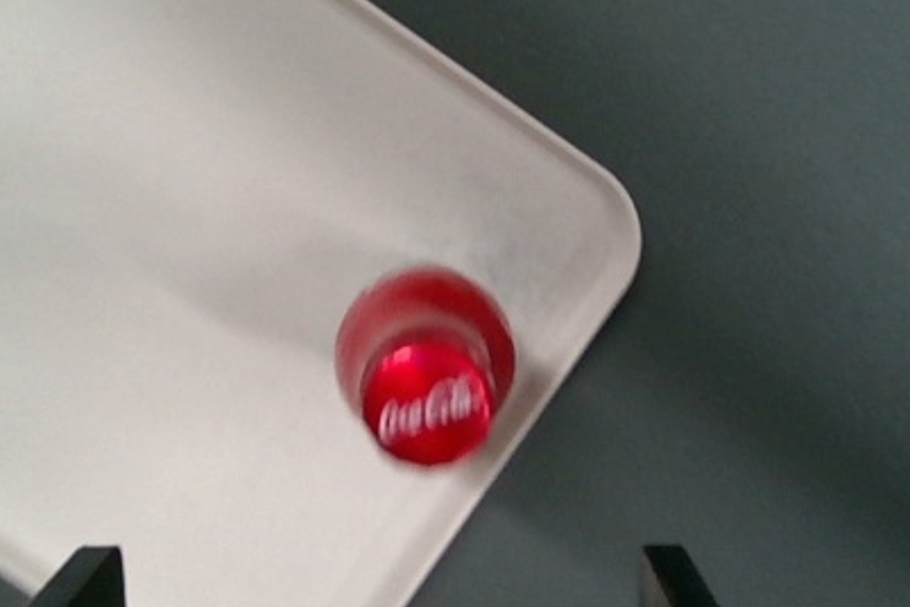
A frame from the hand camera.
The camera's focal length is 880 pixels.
Q1. Is the coke bottle at (x=426, y=368) left or right of the gripper, and by how much? [cm] Answer in JSON. Positive means right.
A1. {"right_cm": 0.9}

Q2. Does the TCP fall short of the coke bottle at (x=426, y=368) after 3 centimetres along its heading? Answer in JSON.
A2. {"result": true}

Q3. What vertical jog, in the gripper frame, puts the fingertips in line with the coke bottle at (x=426, y=368)? [cm] Answer in JSON. Positive means up.
A3. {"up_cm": 1.7}

